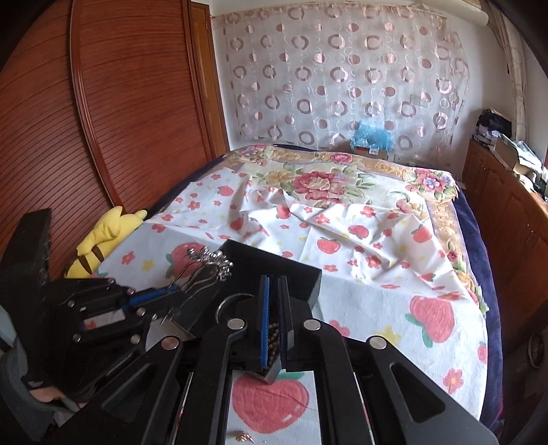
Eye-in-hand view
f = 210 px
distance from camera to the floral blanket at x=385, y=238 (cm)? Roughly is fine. 66 centimeters
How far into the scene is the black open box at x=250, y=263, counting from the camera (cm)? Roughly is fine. 26 centimeters
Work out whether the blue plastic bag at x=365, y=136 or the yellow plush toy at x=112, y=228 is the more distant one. the blue plastic bag
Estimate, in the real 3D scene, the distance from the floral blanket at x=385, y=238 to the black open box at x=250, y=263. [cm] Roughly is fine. 58 centimeters
